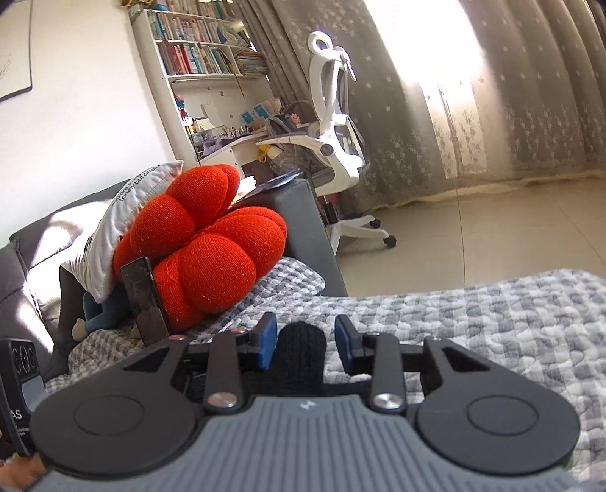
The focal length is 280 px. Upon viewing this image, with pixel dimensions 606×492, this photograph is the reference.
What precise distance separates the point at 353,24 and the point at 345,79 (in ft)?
2.15

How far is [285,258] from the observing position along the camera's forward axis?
2.219 ft

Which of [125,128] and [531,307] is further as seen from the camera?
[125,128]

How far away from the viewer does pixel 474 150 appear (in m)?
1.46

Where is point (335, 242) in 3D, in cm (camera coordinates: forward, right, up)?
(144.3, 14.8, 5.1)

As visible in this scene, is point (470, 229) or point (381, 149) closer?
point (470, 229)

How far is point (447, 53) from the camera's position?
1.21 meters

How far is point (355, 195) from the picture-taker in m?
1.93

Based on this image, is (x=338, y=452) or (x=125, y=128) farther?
(x=125, y=128)

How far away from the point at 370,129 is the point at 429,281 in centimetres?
112.0

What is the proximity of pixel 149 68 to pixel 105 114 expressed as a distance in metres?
0.40

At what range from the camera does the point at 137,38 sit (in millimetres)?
1043

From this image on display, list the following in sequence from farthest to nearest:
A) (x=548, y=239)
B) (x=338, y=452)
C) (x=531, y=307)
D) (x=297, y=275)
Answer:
(x=548, y=239) → (x=297, y=275) → (x=531, y=307) → (x=338, y=452)

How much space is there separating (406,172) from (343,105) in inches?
26.42

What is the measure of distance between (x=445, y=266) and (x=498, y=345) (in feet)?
3.09

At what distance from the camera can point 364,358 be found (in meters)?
0.09

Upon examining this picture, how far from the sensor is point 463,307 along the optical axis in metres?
0.27

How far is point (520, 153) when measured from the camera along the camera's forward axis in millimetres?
1286

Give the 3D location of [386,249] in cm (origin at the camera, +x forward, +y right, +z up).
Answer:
(136.7, 39.8, 1.0)

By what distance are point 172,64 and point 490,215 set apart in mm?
1900

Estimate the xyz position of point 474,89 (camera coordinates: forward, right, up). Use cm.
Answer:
(125.9, 100.4, 97.0)

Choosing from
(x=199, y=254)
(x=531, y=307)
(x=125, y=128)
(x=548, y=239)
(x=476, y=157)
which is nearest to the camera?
(x=531, y=307)

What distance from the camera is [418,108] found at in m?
1.49
